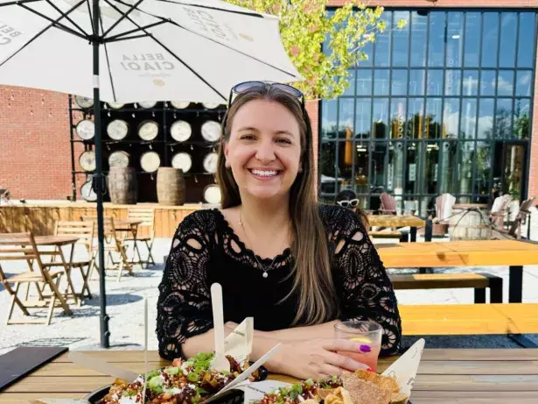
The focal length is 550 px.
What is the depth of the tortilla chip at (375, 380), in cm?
106.3
